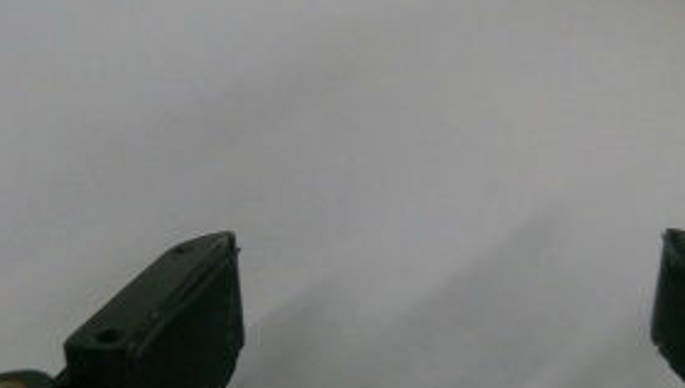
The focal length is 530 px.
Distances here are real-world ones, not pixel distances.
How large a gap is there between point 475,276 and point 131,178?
9.1 cm

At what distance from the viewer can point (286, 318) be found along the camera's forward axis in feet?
0.40

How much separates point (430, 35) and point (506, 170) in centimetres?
5.1

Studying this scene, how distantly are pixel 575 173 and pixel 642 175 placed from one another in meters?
0.02

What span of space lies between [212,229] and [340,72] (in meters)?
0.06

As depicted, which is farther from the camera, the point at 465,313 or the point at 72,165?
the point at 72,165

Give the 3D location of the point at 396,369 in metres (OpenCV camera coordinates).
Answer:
(0.012, 0.039, 0.116)

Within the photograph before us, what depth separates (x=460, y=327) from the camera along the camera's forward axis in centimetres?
12.0

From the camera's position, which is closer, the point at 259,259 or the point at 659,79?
the point at 259,259

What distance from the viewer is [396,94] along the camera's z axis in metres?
0.15

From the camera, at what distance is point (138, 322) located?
6.8 cm

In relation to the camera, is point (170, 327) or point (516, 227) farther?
point (516, 227)

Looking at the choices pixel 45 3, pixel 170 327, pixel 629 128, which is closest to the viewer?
pixel 170 327

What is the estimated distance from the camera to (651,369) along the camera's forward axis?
0.369ft

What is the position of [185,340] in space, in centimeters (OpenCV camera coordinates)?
(-2.2, 2.1, 7.6)

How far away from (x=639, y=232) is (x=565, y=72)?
0.174 feet

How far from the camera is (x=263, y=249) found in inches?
5.17

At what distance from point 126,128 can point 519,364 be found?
11.7 centimetres

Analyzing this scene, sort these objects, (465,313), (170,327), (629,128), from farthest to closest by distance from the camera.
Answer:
(629,128) → (465,313) → (170,327)

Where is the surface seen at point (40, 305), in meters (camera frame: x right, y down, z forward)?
(-0.069, 0.026, 0.127)

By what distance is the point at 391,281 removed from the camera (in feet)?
0.41

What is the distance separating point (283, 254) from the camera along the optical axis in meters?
0.13

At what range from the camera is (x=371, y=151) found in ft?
0.47
